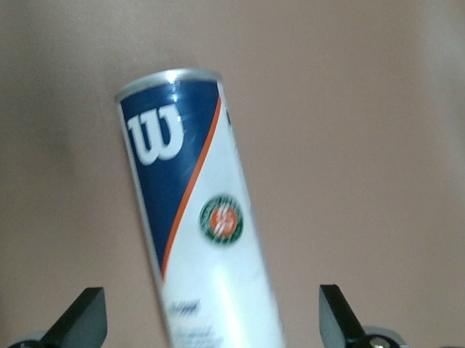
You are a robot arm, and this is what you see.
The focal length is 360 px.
Along the gripper's pointing direction, how far is the fingertip plane from the can? A rough figure will do.
Answer: Roughly 3 cm
